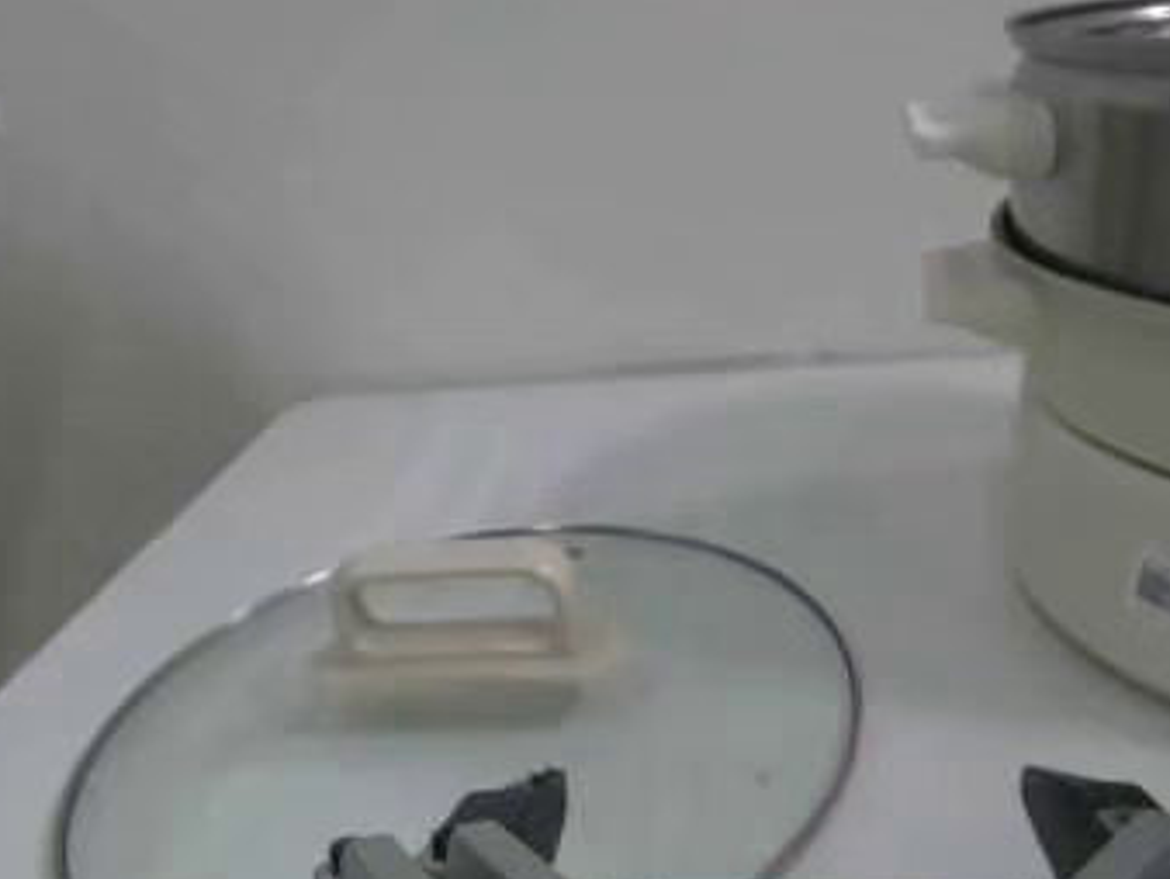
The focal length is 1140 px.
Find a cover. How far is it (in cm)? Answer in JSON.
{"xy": [451, 742], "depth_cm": 41.1}
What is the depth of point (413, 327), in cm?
75.1
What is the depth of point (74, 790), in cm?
39.6
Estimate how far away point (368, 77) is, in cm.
68.0
